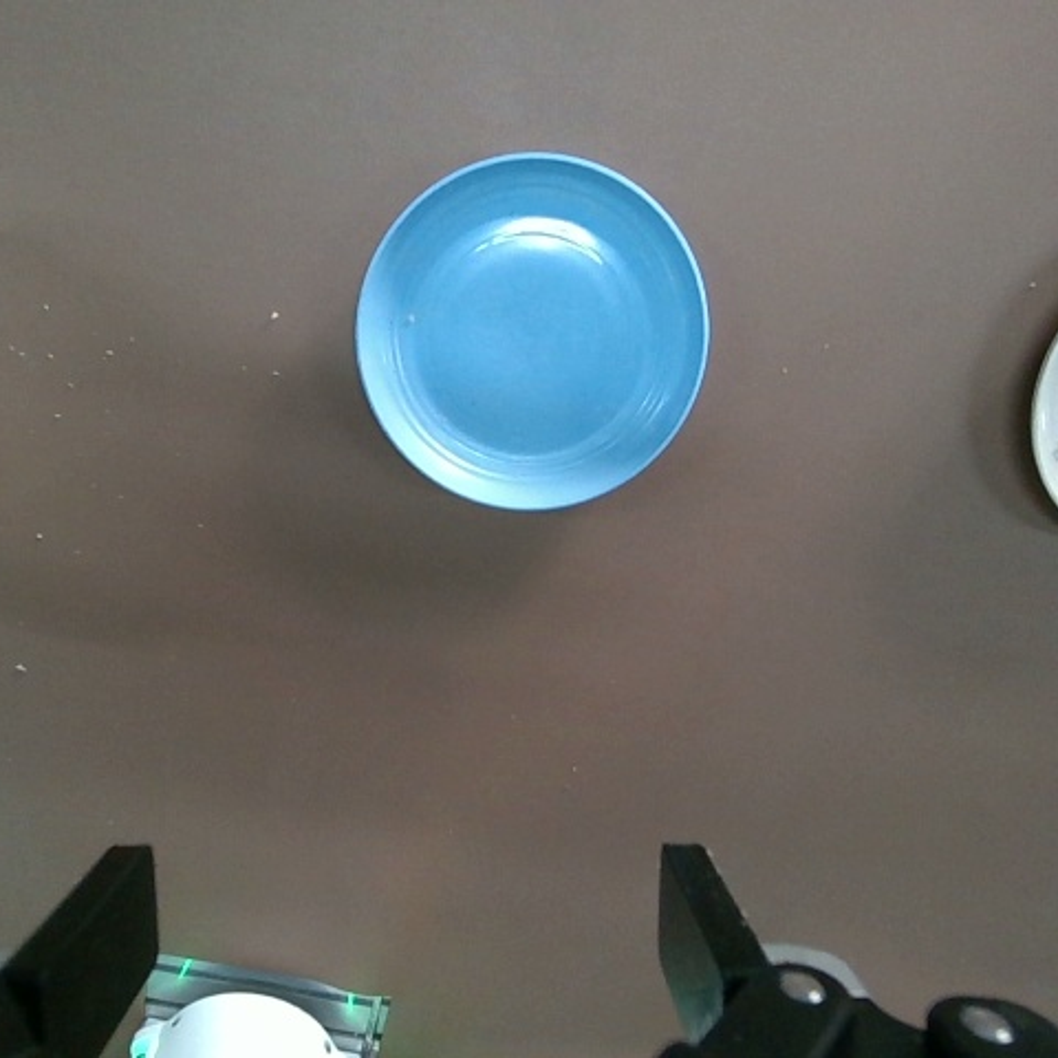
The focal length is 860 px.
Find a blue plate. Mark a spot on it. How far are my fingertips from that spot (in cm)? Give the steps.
Where the fingertips would meet: pixel (412, 861), depth: about 16.4 cm
Blue plate: pixel (534, 309), depth: about 49.4 cm
Ahead = object depth - fingertip depth = 49.4 - 16.4 = 33.0 cm
Right of the fingertips: about 5.0 cm
Down from the fingertips: about -19.4 cm
Straight-line distance = sqrt(ahead^2 + right^2 + down^2) = sqrt(33.0^2 + 5.0^2 + (-19.4)^2) = 38.6 cm
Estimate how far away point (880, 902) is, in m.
0.648
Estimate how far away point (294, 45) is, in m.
0.454
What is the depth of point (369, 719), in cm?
59.7
